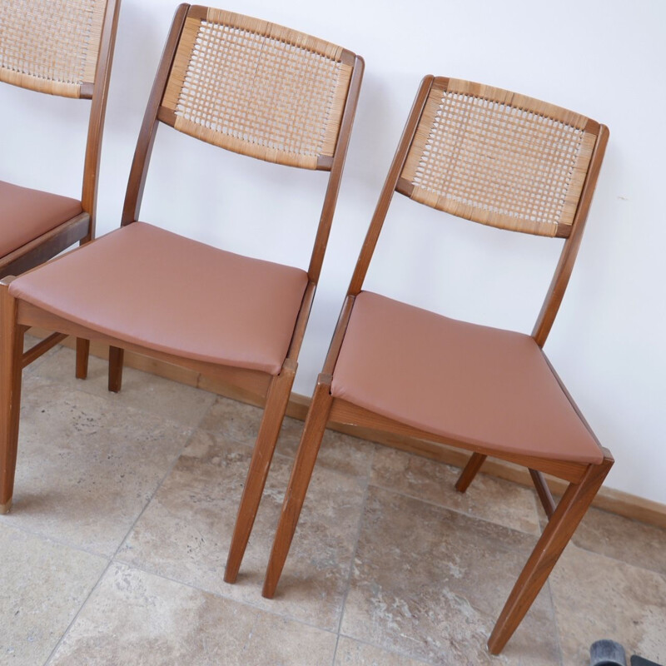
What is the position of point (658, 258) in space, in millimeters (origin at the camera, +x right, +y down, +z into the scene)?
(734, -168, 1397)

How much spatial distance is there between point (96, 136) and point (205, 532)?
85 centimetres

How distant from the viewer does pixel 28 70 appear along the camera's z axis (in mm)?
1287

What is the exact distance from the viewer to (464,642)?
1.23 meters

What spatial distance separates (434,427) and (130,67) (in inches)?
41.7

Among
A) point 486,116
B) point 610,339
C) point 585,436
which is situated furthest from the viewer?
point 610,339

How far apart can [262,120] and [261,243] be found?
1.10ft

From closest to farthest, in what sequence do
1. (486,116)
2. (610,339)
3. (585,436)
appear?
(585,436) → (486,116) → (610,339)

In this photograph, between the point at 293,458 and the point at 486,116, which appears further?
the point at 293,458

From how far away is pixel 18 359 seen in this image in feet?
3.58

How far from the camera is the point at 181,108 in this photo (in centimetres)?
129

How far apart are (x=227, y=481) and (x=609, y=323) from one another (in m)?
0.98

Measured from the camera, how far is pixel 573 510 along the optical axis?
3.47 feet

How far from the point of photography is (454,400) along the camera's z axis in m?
1.03

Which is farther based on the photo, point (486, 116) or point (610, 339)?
point (610, 339)

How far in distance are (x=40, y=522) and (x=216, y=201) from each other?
0.80 meters

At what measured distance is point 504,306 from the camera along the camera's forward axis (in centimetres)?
152

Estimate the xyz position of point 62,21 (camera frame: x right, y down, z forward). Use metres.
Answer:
(-0.55, -0.63, 1.26)

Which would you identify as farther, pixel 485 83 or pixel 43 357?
pixel 43 357

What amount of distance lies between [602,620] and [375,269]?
94 centimetres

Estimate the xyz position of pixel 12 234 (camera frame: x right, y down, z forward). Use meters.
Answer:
(-0.59, -0.18, 1.14)

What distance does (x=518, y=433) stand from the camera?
1003 millimetres

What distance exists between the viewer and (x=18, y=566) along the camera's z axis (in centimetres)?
114
